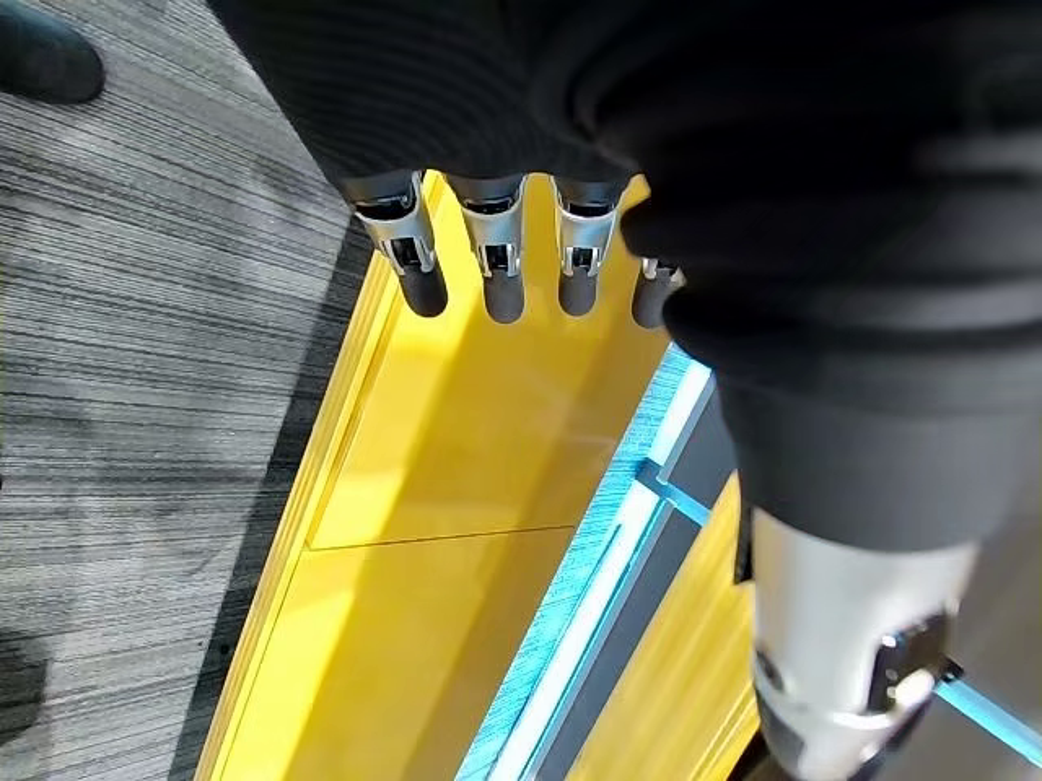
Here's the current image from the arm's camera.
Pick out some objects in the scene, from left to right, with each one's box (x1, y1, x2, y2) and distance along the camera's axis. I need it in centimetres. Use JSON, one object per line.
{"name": "black rounded object", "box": [0, 0, 106, 104], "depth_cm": 42.6}
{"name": "yellow cabinet", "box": [197, 176, 666, 781], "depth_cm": 63.8}

